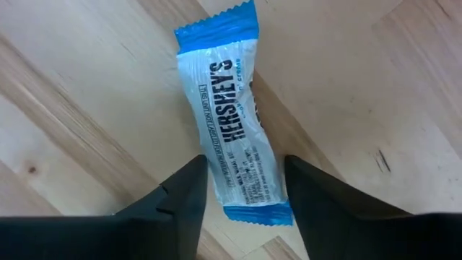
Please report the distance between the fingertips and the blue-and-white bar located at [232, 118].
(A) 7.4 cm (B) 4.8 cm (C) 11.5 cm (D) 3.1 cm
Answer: D
